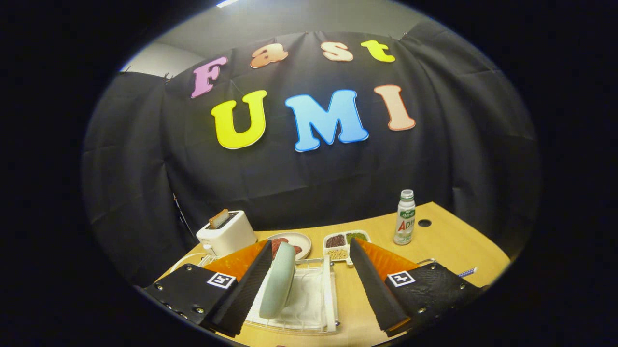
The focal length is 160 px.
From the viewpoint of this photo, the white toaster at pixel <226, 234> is 413 mm away.
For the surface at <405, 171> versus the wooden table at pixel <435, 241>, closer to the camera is the wooden table at pixel <435, 241>.
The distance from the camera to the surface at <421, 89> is 620 mm.
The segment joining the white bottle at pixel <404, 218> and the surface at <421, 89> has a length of 870 mm.
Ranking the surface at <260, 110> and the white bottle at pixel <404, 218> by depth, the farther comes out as the surface at <260, 110>.
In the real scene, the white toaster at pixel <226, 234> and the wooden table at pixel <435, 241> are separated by 676 mm, point to point.
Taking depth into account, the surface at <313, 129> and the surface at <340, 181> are 303 mm apart.
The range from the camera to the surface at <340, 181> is 738 mm.
